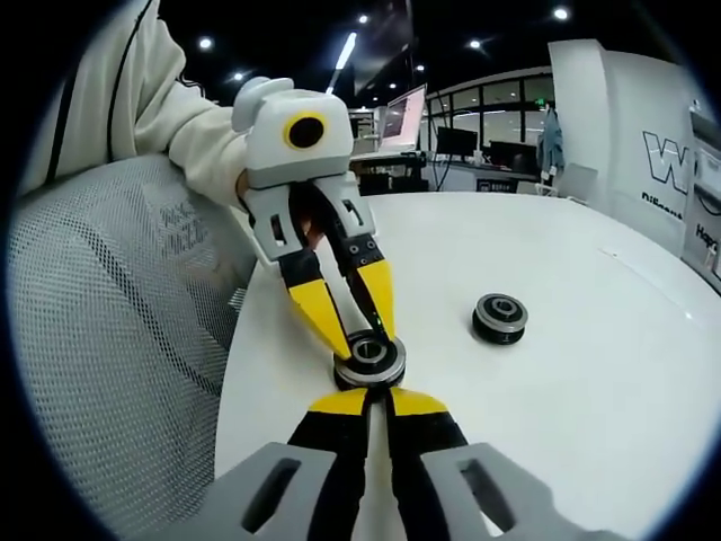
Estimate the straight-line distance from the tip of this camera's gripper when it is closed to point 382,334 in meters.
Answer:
0.03

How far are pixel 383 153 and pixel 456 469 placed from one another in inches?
29.55

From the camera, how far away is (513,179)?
6.145 feet

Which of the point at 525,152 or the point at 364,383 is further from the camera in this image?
the point at 525,152

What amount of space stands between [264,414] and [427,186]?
2700 mm

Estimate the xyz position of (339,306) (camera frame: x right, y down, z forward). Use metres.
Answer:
(-0.027, 0.025, 0.200)

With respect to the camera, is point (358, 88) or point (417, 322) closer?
point (417, 322)

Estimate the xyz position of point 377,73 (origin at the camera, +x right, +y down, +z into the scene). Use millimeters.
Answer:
(21, -669, 574)

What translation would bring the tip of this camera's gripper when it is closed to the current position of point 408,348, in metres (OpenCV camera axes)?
(0.021, -0.013, 0.029)

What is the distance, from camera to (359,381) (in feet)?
0.38

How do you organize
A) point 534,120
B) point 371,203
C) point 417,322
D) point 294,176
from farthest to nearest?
1. point 534,120
2. point 371,203
3. point 417,322
4. point 294,176

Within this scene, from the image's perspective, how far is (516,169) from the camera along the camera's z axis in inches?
76.90

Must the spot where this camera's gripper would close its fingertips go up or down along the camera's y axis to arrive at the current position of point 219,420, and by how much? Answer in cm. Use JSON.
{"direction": "down", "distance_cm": 2.4}

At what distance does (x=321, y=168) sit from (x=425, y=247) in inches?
7.39

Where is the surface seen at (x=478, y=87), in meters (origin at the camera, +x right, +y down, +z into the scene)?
(1.951, -3.462, 2.994)

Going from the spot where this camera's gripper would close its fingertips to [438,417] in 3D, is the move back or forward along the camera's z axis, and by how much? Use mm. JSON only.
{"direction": "back", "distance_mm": 49}

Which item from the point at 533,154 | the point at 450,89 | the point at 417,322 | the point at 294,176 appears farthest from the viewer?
the point at 450,89

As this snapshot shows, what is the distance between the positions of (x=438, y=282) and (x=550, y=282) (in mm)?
136

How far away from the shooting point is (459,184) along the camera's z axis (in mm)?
2069

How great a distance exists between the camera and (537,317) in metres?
0.17

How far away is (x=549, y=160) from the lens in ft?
5.41

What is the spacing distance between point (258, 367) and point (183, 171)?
0.822 feet

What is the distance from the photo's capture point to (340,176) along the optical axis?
0.17 meters

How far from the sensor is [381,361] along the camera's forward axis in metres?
0.12

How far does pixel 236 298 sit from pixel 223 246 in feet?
0.22

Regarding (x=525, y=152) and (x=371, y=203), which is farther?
(x=525, y=152)

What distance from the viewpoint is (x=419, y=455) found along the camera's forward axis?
0.174ft
